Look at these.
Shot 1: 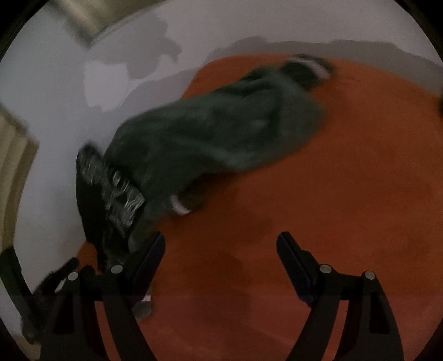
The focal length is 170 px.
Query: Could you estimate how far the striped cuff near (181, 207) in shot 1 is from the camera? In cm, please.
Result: The striped cuff near (181, 207) in shot 1 sits about 30.9 cm away.
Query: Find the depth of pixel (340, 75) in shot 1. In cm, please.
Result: Roughly 31.4 cm.
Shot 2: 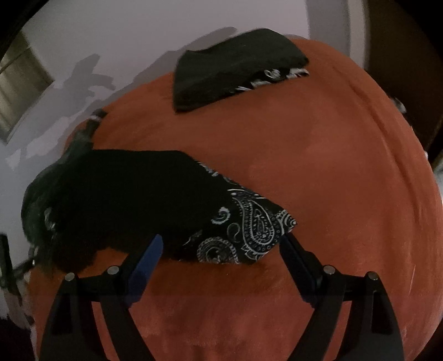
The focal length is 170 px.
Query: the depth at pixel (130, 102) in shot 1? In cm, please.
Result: Its depth is about 50.4 cm.
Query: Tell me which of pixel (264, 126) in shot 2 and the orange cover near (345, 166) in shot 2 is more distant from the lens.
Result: I'd go with pixel (264, 126) in shot 2.
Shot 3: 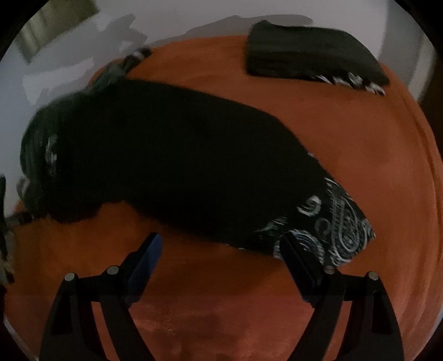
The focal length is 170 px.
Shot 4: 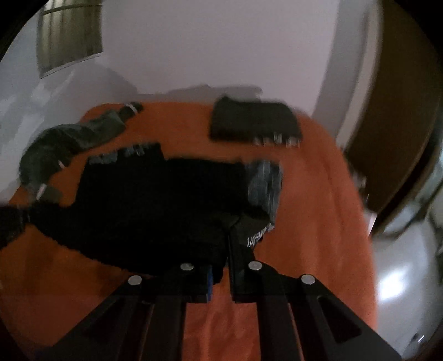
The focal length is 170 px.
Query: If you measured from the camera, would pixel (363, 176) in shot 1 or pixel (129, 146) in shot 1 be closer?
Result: Going with pixel (363, 176) in shot 1.
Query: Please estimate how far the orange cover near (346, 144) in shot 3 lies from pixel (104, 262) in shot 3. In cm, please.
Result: Best guess: 36.7 cm.
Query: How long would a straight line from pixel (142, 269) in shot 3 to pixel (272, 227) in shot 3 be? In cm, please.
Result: 11.8 cm or so.
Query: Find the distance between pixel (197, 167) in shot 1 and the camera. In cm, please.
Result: About 28.1 cm from the camera.
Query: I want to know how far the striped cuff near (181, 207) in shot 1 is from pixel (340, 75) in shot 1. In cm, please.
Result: Approximately 53.7 cm.
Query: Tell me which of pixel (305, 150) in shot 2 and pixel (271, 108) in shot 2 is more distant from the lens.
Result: The more distant is pixel (271, 108) in shot 2.
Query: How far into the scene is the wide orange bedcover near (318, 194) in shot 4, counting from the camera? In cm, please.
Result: Its depth is about 44.3 cm.
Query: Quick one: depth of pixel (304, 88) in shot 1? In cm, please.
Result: Roughly 31.0 cm.
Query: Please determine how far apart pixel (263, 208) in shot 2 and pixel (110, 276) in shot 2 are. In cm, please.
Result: Best guess: 17.1 cm.
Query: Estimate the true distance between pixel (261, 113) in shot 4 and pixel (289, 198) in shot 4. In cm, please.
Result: Straight line: 38.9 cm.
